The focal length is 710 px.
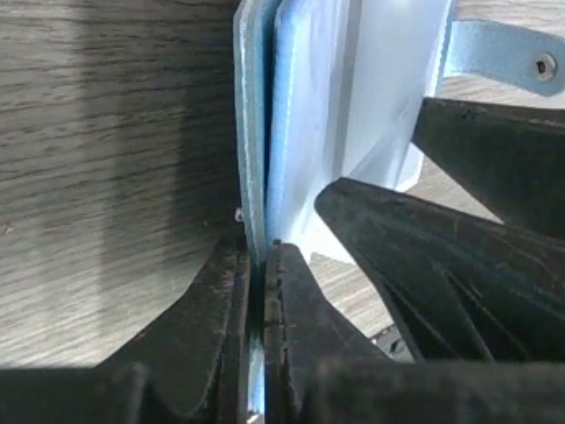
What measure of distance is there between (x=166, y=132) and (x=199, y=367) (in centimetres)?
9.6

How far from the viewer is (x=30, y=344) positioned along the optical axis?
0.160 m

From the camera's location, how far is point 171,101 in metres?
0.164

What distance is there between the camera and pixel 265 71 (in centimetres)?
14.0

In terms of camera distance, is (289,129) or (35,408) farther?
(289,129)

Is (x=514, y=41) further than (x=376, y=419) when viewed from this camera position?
Yes

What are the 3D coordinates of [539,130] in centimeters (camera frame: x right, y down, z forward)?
(6.8, -2.2, 18.8)

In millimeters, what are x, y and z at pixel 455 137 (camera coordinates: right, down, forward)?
(50, -22, 208)

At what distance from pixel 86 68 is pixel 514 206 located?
5.12 inches

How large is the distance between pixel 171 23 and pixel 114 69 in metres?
0.018

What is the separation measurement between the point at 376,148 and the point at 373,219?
0.040 metres

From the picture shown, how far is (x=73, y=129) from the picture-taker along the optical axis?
0.475ft

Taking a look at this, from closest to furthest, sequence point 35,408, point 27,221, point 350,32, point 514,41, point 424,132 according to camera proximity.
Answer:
point 35,408 < point 27,221 < point 350,32 < point 424,132 < point 514,41

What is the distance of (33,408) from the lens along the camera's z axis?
3.3cm

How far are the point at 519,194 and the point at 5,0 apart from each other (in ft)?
0.485

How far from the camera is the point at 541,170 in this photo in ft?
0.643

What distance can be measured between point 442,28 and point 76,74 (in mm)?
132

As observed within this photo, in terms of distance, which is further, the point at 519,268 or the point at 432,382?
the point at 519,268

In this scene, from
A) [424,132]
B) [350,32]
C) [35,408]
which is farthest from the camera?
[424,132]

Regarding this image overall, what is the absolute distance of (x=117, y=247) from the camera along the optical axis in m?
0.169

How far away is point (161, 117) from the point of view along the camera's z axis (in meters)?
0.163

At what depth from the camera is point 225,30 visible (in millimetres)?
168

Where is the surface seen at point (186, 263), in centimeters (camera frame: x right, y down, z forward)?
(-2.6, 1.4, 19.3)
